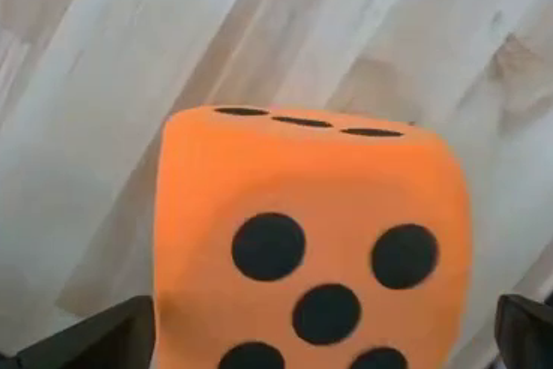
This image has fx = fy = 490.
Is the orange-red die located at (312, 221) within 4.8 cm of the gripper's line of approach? Yes.
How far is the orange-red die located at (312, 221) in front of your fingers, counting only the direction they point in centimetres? Approx. 0.6 cm.
